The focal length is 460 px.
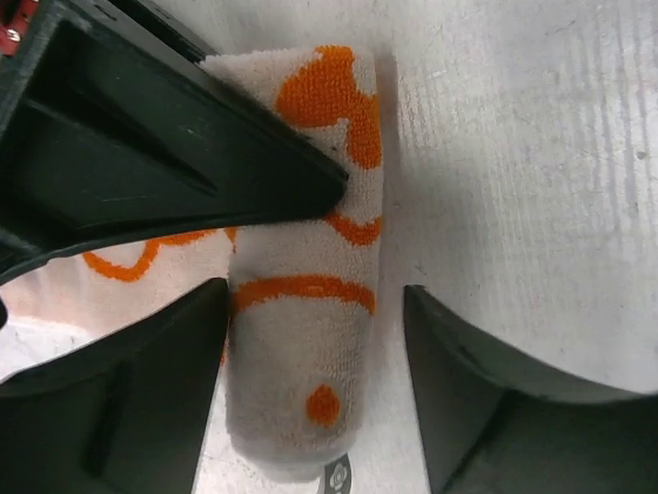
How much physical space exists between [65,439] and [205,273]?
13.7 centimetres

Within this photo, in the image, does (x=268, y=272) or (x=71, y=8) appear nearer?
(x=71, y=8)

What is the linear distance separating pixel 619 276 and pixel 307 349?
0.335ft

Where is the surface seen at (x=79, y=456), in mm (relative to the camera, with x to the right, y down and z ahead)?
(-35, 29, 65)

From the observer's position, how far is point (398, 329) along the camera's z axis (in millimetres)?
175

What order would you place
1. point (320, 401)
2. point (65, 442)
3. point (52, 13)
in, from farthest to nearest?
point (320, 401), point (52, 13), point (65, 442)

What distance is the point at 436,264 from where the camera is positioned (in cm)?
16.4

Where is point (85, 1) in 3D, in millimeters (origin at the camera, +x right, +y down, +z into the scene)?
(-55, -55, 103)

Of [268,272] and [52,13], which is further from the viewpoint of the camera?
[268,272]

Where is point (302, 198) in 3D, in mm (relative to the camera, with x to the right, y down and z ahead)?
(-7, -13, 127)

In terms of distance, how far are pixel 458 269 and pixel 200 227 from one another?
3.49 inches

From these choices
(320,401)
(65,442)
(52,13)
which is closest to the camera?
(65,442)

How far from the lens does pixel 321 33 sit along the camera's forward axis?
0.15m

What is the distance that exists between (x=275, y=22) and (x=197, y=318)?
105 millimetres

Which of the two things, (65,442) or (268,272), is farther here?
(268,272)

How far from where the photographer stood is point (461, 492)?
0.09 meters

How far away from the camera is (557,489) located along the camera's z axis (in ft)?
0.18

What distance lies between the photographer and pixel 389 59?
0.494 ft

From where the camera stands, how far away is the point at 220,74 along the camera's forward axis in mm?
126

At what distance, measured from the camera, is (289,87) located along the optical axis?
0.415ft

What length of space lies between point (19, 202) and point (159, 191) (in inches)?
1.44

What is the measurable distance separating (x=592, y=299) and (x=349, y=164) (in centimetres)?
9.3

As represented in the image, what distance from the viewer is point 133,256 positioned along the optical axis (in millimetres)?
203
